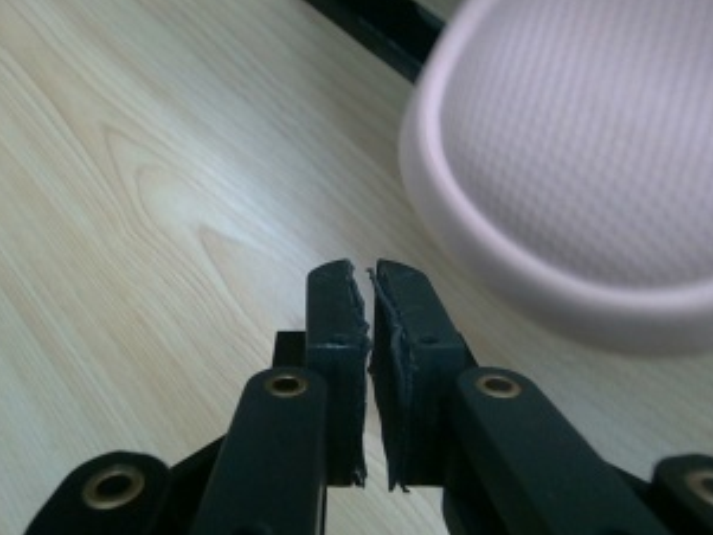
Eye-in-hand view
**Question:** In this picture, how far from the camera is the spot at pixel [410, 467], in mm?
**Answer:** approximately 80 millimetres

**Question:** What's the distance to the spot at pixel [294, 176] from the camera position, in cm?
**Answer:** approximately 22.0 centimetres

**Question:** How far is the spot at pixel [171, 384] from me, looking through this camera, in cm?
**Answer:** approximately 18.5 centimetres

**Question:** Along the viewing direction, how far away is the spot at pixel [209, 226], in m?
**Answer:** approximately 0.210 metres

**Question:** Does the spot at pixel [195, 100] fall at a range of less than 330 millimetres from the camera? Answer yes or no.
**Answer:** yes

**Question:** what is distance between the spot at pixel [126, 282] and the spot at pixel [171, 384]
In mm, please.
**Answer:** approximately 46 millimetres

